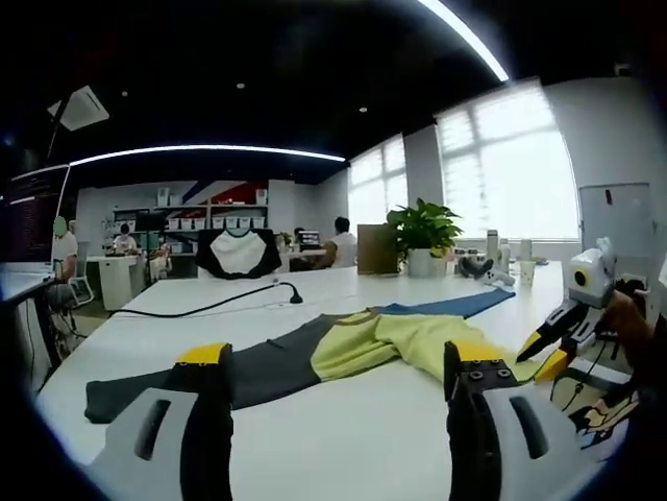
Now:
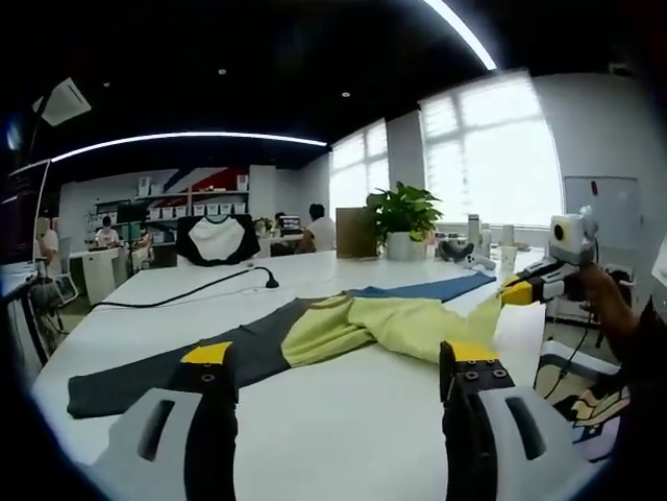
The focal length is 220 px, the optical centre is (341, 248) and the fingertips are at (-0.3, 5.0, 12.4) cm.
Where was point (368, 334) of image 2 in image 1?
[394, 349]
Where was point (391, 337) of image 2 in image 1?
[416, 354]
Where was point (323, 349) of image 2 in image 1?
[351, 364]
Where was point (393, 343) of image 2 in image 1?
[418, 360]
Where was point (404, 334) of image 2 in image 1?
[429, 351]
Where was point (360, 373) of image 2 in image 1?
[387, 387]
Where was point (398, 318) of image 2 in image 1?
[423, 335]
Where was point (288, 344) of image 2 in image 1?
[317, 359]
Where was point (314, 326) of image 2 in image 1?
[341, 342]
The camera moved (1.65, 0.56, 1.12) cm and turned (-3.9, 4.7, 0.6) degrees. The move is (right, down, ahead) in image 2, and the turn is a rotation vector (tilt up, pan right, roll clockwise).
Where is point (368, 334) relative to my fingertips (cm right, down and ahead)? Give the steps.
Same point in image 1: (394, 349)
Lens distortion: small
With the camera's turn undone = (394, 349) rotated by (3.9, -4.7, -0.6) degrees = (375, 330)
Shift in x = 375 - 368 = 7 px, too small to triangulate
Depth by eye ~ 28.3 cm
Right of the camera ~ 3.7 cm
Down from the camera ~ 11.8 cm
From the fingertips = (right, down, depth) - fingertips = (3.7, 11.8, 28.3) - (-0.3, 5.0, 12.4) = (4.0, 6.8, 15.9) cm
Is that point where the fingertips would close? no
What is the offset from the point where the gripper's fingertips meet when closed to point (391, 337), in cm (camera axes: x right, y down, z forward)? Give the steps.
Same point in image 1: (416, 354)
Lens distortion: too large to triangulate
Depth by eye ~ 26.7 cm
Right of the camera ~ 6.6 cm
Down from the camera ~ 11.8 cm
From the fingertips = (right, down, depth) - fingertips = (6.6, 11.8, 26.7) - (-0.3, 5.0, 12.4) = (6.9, 6.8, 14.3) cm
Is that point where the fingertips would close? no
